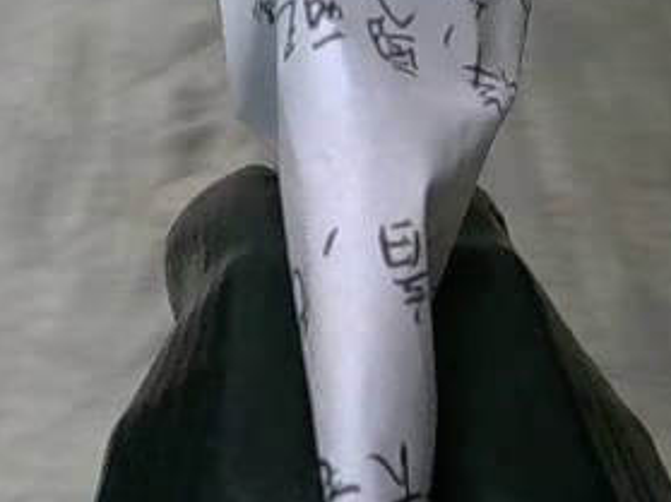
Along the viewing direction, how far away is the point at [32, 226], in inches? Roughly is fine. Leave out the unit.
22
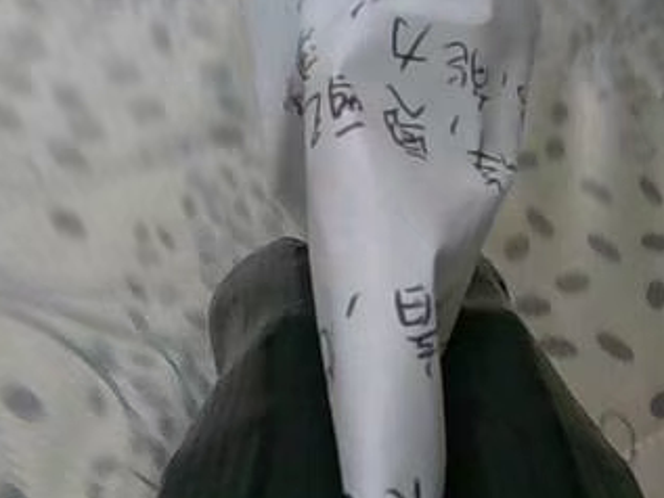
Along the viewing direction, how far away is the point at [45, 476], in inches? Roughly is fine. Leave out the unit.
6
